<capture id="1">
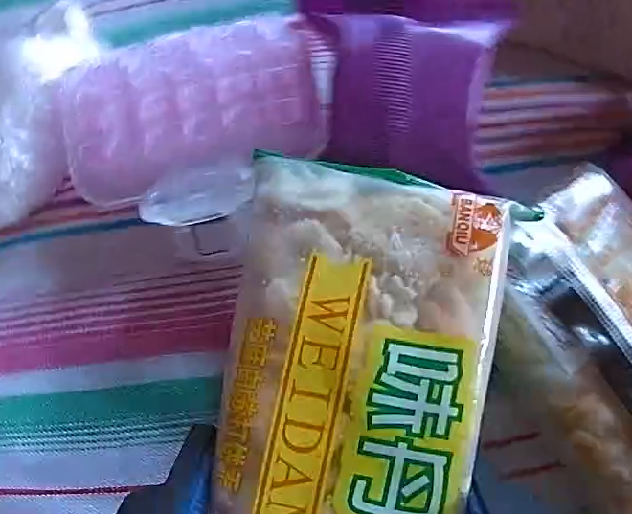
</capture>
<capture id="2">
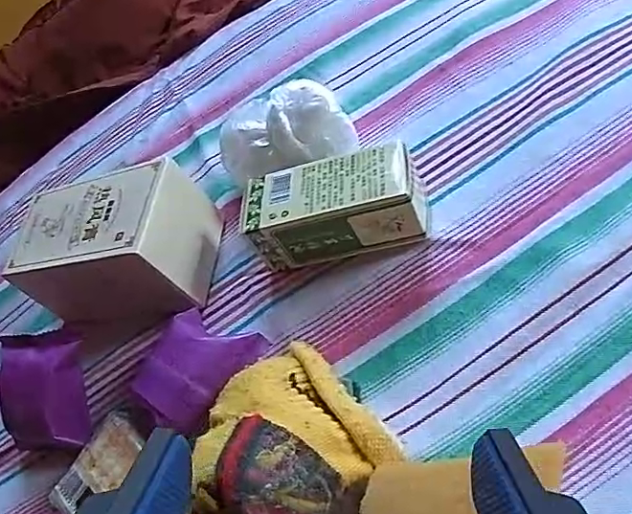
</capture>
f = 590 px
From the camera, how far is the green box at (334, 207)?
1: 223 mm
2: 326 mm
1
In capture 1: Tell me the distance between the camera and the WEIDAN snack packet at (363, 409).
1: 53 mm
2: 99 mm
2
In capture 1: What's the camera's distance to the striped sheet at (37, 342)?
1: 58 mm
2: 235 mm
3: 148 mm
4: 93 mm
3
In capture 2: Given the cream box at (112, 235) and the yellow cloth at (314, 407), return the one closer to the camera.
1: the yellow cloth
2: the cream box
1
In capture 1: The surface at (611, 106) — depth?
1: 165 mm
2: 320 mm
1
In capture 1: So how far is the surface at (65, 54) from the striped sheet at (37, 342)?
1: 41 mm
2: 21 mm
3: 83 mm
3
